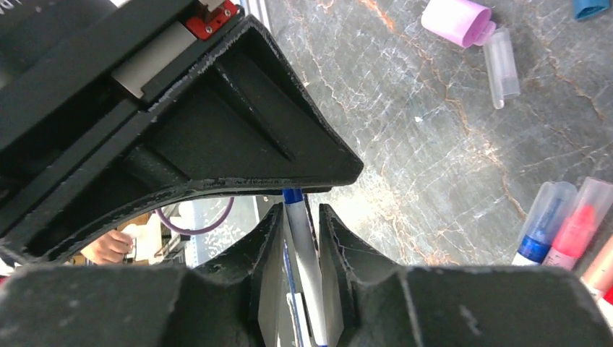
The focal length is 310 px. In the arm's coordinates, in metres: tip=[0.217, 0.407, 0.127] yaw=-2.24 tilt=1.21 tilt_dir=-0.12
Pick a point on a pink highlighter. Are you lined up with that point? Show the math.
Pink highlighter: at (594, 198)
Going straight down, the gripper lands at: (440, 201)
Gap right in the image ~ 0.084 m
Gap up in the image ~ 0.005 m
Image right, in the arm's axes = (cos(yaw), sin(yaw)) = (cos(-2.24), sin(-2.24)) = (-0.620, -0.784)
Image up, in the arm's axes = (-sin(yaw), cos(yaw)) = (0.784, -0.620)
Move = gap right * image right + gap up * image up = 0.084 * (-0.620, -0.784) + 0.005 * (0.784, -0.620) = (-0.048, -0.069) m
Goal = tip + move = (0.217, 0.407) + (-0.048, -0.069) = (0.169, 0.338) m
Length of the move = sqrt((-0.048)**2 + (-0.069)**2) = 0.084 m
Lined up (within 0.02 m)? 0.084 >= 0.02, so no
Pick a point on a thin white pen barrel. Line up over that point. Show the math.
Thin white pen barrel: at (309, 270)
Going straight down, the gripper lands at: (440, 201)
Gap right in the image ~ 0.013 m (measured parallel to the ground, though from here the point appears left of the landing spot)
Gap up in the image ~ -0.025 m
Image right, in the arm's axes = (cos(yaw), sin(yaw)) = (cos(-2.24), sin(-2.24)) = (-0.620, -0.784)
Image up, in the arm's axes = (-sin(yaw), cos(yaw)) = (0.784, -0.620)
Move = gap right * image right + gap up * image up = 0.013 * (-0.620, -0.784) + (-0.025) * (0.784, -0.620) = (-0.028, 0.005) m
Goal = tip + move = (0.217, 0.407) + (-0.028, 0.005) = (0.189, 0.412) m
Length of the move = sqrt((-0.028)**2 + 0.005**2) = 0.028 m
Lined up already (within 0.02 m)? 0.028 >= 0.02, so no
